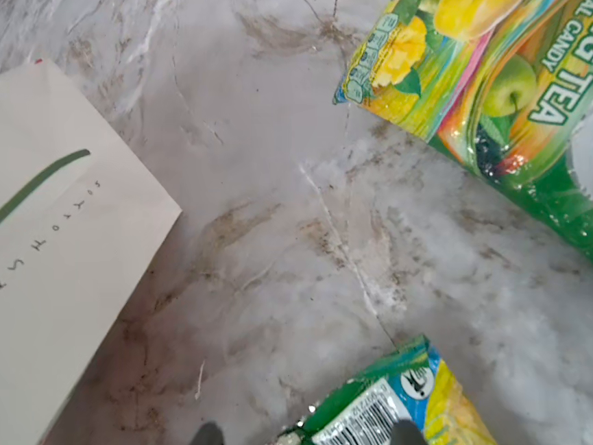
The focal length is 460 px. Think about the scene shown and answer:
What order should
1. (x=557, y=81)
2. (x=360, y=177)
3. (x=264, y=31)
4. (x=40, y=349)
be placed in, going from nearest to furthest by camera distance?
(x=557, y=81) < (x=40, y=349) < (x=360, y=177) < (x=264, y=31)

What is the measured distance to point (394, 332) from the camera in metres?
0.20

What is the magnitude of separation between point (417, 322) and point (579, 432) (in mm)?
64

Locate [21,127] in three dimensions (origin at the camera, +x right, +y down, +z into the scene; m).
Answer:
(-0.125, -0.041, 0.210)

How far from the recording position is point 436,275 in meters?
0.19

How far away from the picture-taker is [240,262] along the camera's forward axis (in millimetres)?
254

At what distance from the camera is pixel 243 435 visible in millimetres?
226

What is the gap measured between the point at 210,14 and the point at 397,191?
20.8 centimetres

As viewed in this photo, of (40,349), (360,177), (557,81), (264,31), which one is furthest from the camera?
(264,31)

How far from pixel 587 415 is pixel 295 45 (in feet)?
0.73

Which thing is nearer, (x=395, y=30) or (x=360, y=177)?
(x=395, y=30)

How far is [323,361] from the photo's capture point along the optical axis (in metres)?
0.21

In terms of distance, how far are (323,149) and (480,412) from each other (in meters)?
0.13

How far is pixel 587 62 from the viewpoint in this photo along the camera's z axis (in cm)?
15.8

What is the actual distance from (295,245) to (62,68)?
0.33 meters

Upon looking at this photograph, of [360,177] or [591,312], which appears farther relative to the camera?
[360,177]

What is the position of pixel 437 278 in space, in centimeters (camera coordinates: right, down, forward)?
(5.9, 2.1, 19.3)

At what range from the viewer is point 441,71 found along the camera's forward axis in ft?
0.58

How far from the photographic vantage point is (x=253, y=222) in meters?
0.26

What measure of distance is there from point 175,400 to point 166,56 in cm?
22.9

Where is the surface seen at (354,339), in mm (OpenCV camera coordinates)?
(26, 48, 207)

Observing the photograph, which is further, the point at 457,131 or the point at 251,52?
the point at 251,52

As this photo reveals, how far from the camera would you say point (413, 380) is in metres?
0.17
